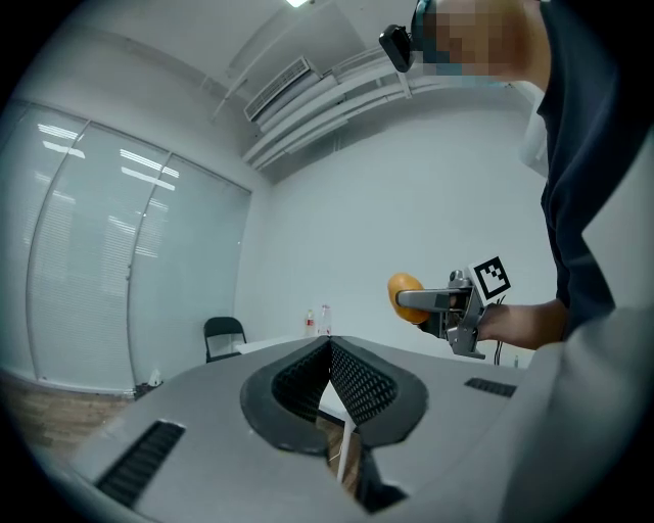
(1) Of pixel x=408, y=206 and pixel x=242, y=300, which is a longer way from the camera?
Solution: pixel x=242, y=300
(2) Figure out whether pixel x=375, y=245 or pixel x=252, y=222 is nearer the camera.
Solution: pixel x=375, y=245
(3) Where along the depth axis is pixel x=362, y=281, counting from the camera?
Solution: about 1.13 m
(4) Estimate the distance between the camera and pixel x=278, y=243.
Solution: about 1.84 m
(5) Find the real distance, not the image one, between pixel x=375, y=245 and pixel x=242, y=300.
Solution: about 1.70 m
(6) Camera distance of pixel x=224, y=249?
Solution: about 1.66 m
